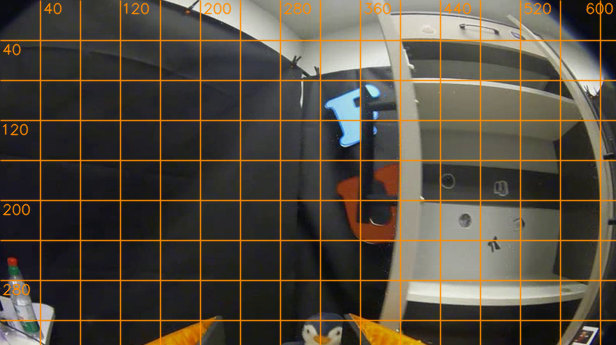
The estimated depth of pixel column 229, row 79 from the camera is 0.805 m.
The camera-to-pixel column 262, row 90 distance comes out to 0.938 m.
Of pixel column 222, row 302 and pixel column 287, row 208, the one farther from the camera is pixel column 287, row 208.
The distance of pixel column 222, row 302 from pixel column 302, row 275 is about 0.449 m.
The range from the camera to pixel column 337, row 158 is 1.105 m.
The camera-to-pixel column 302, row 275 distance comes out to 1.005 m.
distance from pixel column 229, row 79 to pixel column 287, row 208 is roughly 0.625 m
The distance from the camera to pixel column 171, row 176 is 0.598 m.
